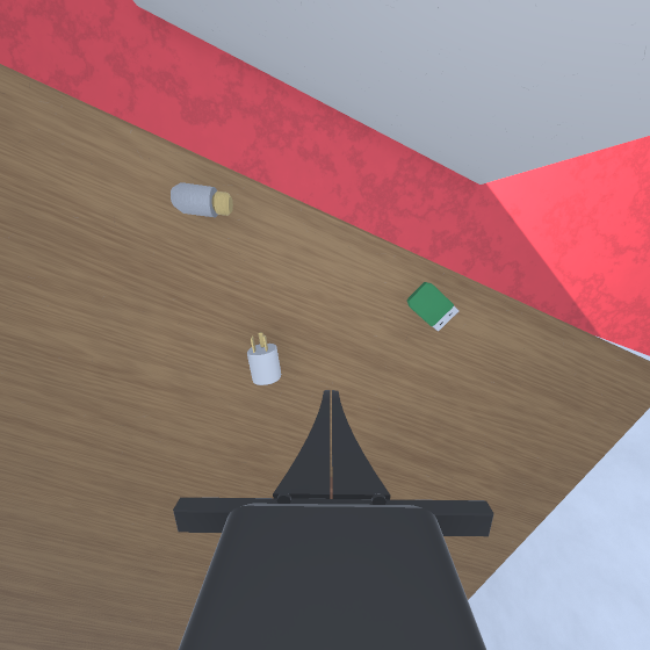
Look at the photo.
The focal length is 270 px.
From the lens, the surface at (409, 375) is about 12in away.
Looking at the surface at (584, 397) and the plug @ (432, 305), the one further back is the surface at (584, 397).
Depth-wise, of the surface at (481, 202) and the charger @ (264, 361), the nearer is the charger @ (264, 361).
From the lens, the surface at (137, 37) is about 32in away.
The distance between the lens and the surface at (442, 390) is 13in.
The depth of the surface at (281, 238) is 10in.
